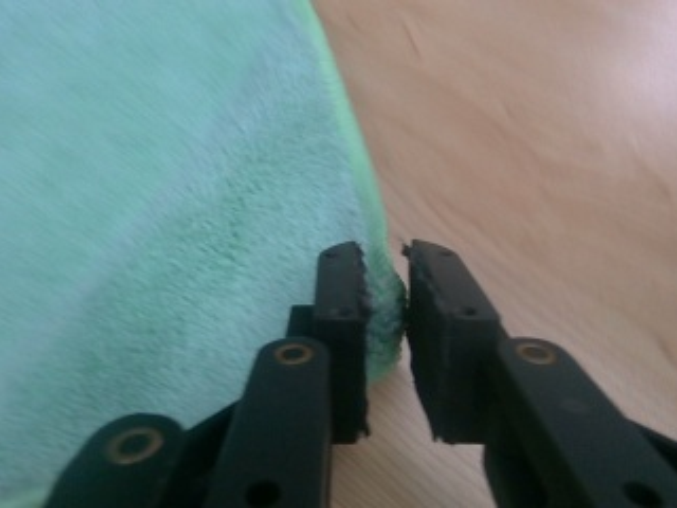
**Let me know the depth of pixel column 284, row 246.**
0.135 m, roughly.

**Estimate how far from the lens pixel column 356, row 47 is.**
Looks like 0.174 m.

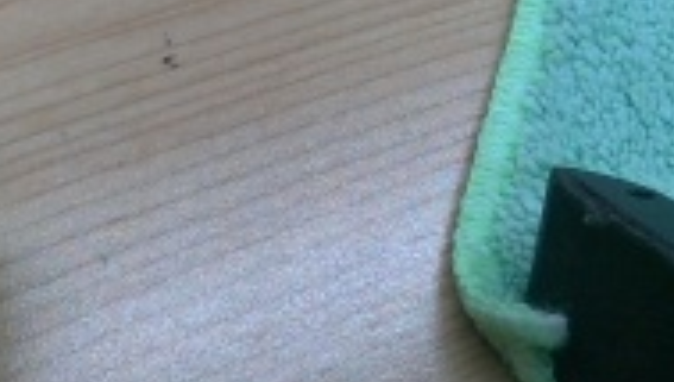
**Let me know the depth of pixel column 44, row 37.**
0.118 m, roughly.

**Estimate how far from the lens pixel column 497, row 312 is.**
Looks like 0.098 m.

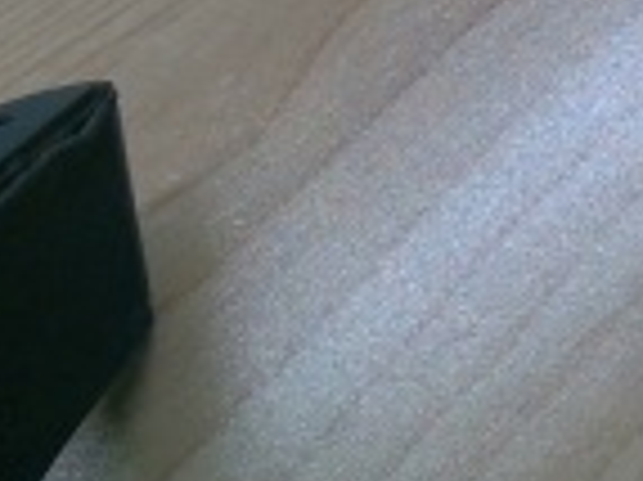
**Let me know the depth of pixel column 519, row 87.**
0.102 m, roughly.

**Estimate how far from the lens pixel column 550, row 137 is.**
Looks like 0.099 m.

